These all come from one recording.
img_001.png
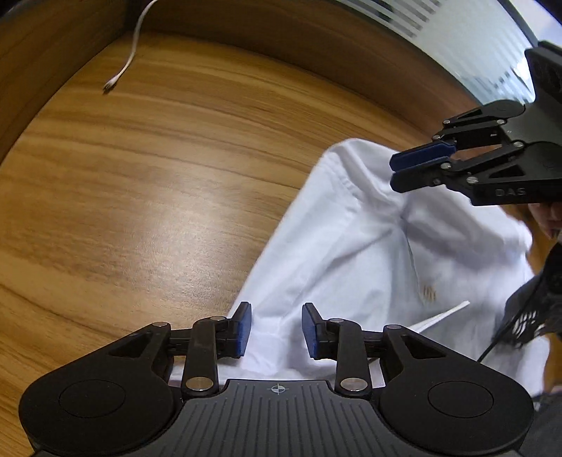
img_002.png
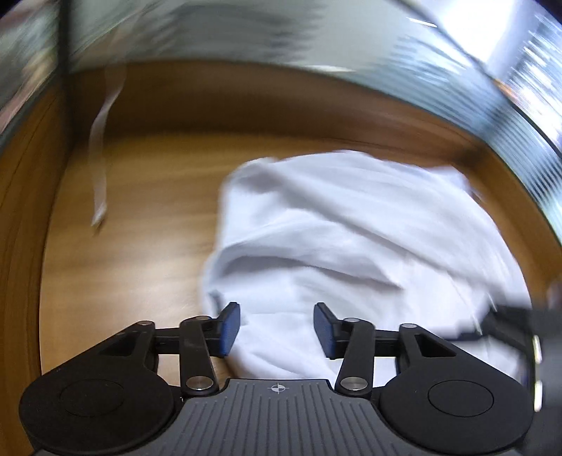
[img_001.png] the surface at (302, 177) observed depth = 25.4 cm
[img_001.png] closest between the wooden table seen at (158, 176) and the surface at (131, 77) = the wooden table seen at (158, 176)
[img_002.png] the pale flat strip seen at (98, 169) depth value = 28.7 cm
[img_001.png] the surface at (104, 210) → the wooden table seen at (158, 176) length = 5.4 cm
